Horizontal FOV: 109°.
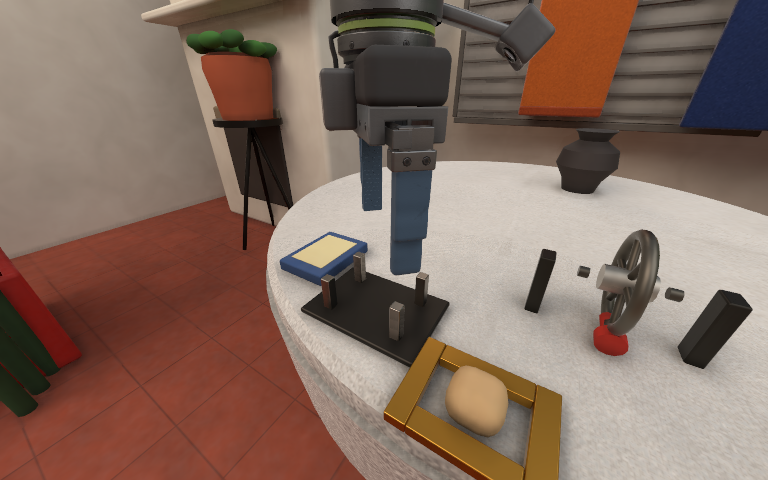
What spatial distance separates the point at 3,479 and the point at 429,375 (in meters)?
1.51

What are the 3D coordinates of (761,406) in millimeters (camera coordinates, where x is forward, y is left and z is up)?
(305, -421, -186)

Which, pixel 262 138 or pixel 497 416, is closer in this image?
pixel 497 416

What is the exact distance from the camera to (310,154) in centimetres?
190.9

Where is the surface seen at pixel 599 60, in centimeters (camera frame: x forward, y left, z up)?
(212.3, -167.3, 139.3)

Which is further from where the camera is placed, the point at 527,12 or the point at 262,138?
the point at 262,138

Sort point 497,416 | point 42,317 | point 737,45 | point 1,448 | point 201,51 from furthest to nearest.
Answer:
point 737,45 > point 201,51 > point 42,317 > point 1,448 > point 497,416

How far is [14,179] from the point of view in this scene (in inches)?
78.11

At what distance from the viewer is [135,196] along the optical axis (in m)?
2.59

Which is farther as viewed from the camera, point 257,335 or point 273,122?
point 273,122

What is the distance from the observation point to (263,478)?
0.88 metres

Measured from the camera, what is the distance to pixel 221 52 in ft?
5.13

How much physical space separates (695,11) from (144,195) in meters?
4.72

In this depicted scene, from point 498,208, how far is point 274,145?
5.850ft

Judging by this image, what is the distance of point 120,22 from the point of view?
223.8 centimetres

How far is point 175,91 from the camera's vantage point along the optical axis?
2.66m

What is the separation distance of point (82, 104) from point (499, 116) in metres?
3.65

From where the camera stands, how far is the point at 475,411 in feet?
0.87

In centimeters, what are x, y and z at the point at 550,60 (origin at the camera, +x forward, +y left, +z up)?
(227.3, -138.4, 149.2)

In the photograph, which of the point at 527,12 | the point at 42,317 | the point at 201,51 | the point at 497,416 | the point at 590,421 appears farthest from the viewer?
the point at 201,51

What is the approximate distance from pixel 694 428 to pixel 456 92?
3219 mm

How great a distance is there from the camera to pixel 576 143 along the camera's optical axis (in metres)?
0.92

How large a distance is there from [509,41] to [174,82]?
3.52 meters
